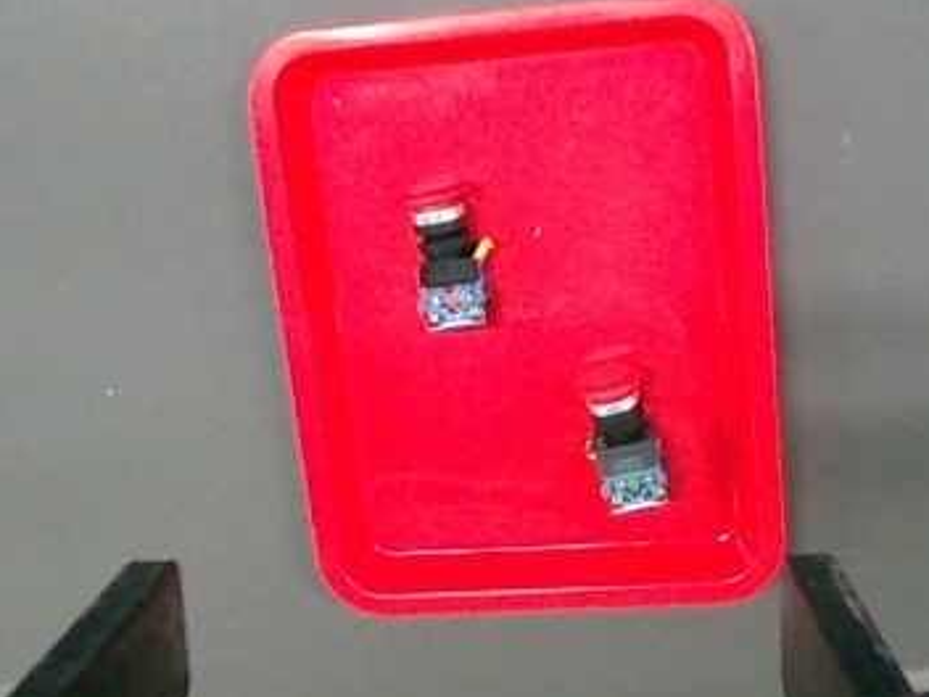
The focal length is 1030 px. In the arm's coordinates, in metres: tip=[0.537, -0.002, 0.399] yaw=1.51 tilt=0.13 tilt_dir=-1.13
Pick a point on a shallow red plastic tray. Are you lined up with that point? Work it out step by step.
Shallow red plastic tray: pixel (592, 128)
Where the gripper would land: (614, 242)
Offset right in the image ≈ -0.011 m
Offset up in the image ≈ 0.062 m
Image right, in the arm's axes = (cos(yaw), sin(yaw)) = (cos(1.51), sin(1.51)) = (0.061, 0.998)
Image up, in the arm's axes = (-sin(yaw), cos(yaw)) = (-0.998, 0.061)
Move = offset right × image right + offset up × image up = -0.011 × (0.061, 0.998) + 0.062 × (-0.998, 0.061) = (-0.063, -0.007) m
New position = tip + move = (0.537, -0.002) + (-0.063, -0.007) = (0.474, -0.009) m
Length of the move = √((-0.063)² + (-0.007)²) = 0.063 m
Lined up (within 0.02 m)? 0.063 ≥ 0.02, so no
